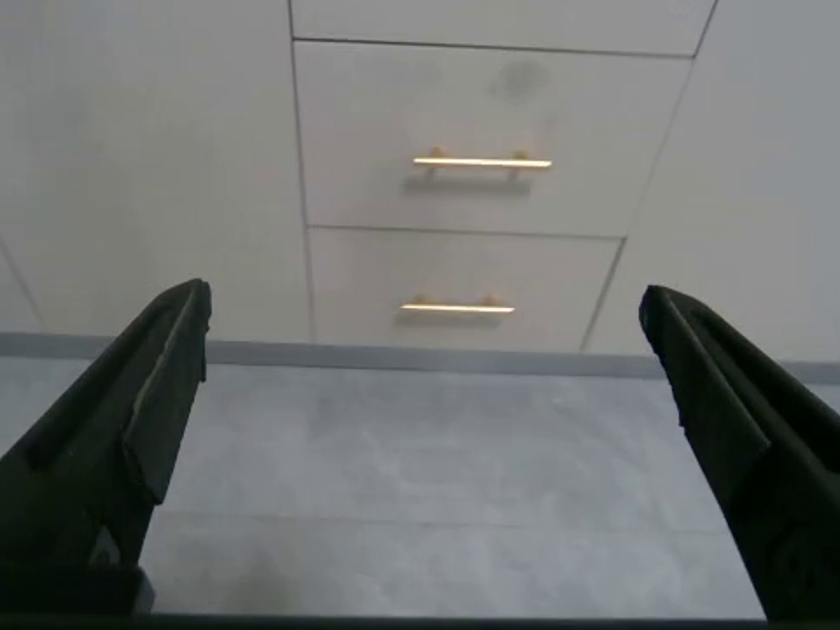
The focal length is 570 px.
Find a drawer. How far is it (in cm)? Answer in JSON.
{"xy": [396, 98], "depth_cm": 59.6}
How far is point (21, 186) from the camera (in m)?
0.686
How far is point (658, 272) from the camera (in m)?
0.746
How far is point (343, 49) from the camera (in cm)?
56.3
